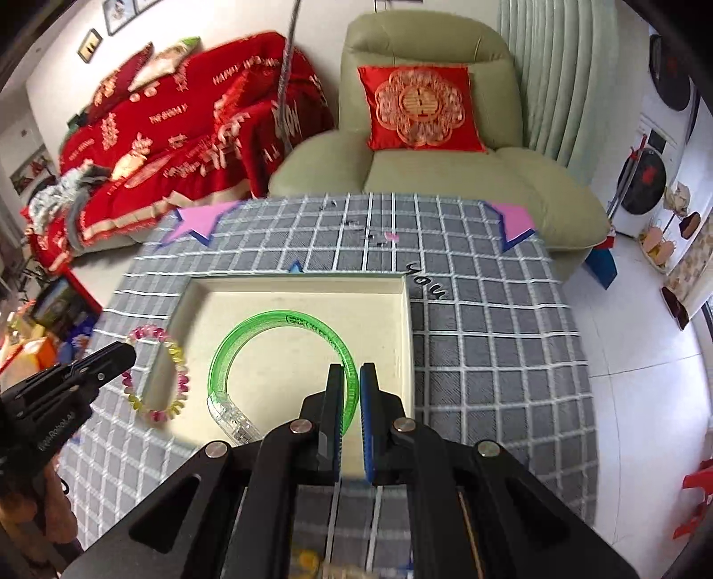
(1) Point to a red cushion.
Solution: <422, 108>
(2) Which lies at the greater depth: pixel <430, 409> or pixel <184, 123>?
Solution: Of the pair pixel <430, 409> and pixel <184, 123>, the one farther out is pixel <184, 123>.
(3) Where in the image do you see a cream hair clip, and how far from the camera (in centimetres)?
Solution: I can't spot any cream hair clip.
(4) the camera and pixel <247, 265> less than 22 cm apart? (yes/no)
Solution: no
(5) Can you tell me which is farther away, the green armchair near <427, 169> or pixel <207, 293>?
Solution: Comparing how far the green armchair near <427, 169> and pixel <207, 293> are from the camera, the farther is the green armchair near <427, 169>.
